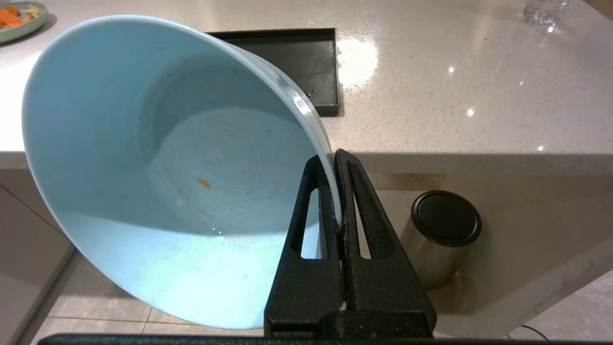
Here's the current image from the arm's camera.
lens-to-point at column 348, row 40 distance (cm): 57.4
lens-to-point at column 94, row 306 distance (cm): 111.7
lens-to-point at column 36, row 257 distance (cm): 103.9
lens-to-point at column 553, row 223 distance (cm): 64.3
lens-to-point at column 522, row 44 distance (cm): 53.8
